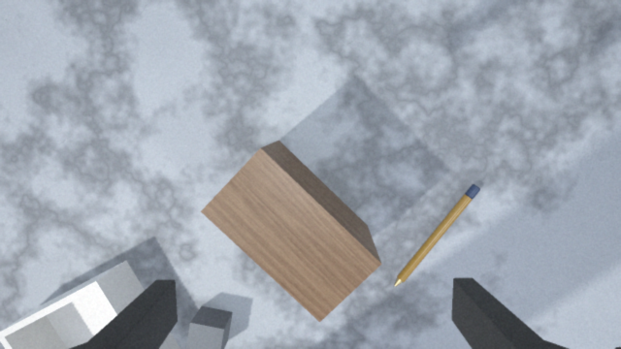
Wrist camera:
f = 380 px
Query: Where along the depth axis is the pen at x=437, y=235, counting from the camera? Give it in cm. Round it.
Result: Roughly 33 cm
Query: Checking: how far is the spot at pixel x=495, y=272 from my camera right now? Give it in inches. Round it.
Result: Roughly 13 in
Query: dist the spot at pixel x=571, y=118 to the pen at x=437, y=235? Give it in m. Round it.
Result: Roughly 0.15 m
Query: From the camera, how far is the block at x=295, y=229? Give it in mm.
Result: Roughly 246 mm
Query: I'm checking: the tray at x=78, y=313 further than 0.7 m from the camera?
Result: No
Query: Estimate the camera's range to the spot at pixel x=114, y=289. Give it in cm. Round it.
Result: Roughly 32 cm
